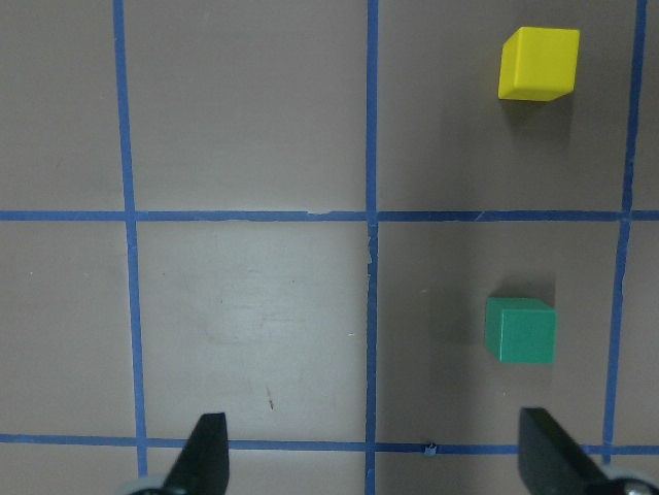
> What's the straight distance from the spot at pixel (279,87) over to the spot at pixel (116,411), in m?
Somewhere around 0.37 metres.
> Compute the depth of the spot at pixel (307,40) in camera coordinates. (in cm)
44 centimetres, roughly.
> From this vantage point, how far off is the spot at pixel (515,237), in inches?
It's about 18 inches away.
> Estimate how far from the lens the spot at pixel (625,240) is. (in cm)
Around 46 centimetres.
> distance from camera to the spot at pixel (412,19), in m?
I'd say 0.44 metres.
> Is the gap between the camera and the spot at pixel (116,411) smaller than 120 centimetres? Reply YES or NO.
YES.
